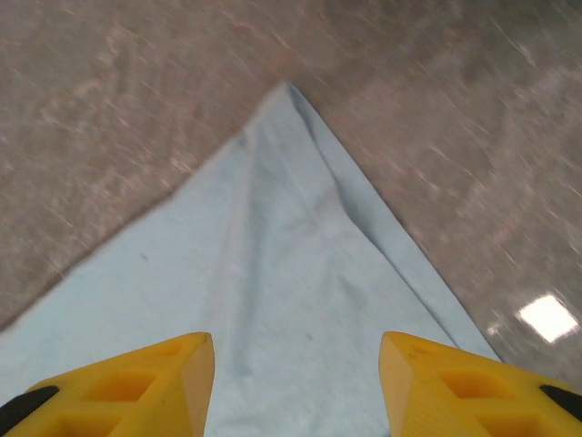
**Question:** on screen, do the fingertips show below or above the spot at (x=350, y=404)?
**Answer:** above

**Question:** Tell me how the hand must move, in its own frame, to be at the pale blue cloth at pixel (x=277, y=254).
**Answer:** left by 1.0 cm, then down by 3.9 cm, then forward by 10.9 cm

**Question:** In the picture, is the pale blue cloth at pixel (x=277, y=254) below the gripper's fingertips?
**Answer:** nope

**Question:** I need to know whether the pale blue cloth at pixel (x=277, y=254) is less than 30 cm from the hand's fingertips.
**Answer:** yep

